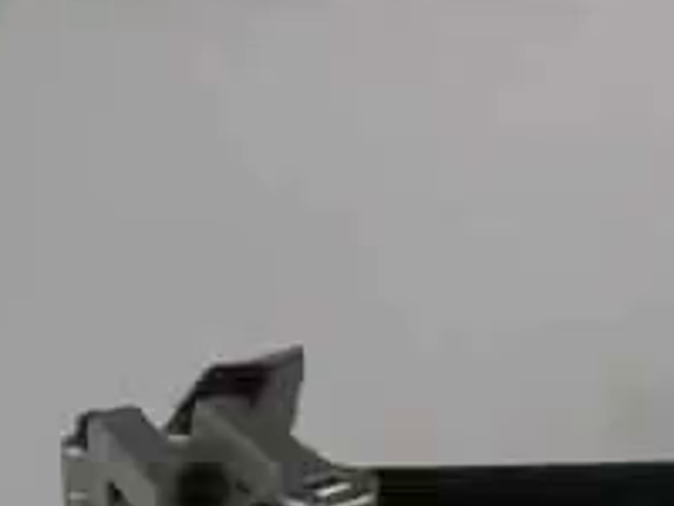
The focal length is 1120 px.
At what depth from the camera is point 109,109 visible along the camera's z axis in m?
0.527

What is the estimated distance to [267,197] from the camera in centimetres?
45.0

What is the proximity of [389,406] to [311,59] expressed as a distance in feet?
0.800

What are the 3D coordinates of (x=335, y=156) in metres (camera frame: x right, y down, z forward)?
(0.001, -0.040, 0.471)

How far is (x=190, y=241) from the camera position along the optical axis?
43.2 centimetres

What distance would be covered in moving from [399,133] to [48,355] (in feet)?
0.568

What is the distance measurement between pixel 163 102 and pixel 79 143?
4.4cm

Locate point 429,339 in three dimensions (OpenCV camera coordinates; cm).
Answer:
(3.1, 2.8, 37.0)

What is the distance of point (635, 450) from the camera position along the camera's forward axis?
12.59 inches

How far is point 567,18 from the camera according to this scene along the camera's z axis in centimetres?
55.5

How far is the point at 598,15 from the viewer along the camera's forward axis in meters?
0.551

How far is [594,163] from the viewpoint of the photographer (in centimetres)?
44.3

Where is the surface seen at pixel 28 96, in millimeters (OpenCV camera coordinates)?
(-142, -75, 546)

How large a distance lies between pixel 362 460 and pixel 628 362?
8.8 cm

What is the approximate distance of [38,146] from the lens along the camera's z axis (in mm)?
505

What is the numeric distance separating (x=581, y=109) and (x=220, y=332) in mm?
191

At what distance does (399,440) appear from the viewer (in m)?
0.337
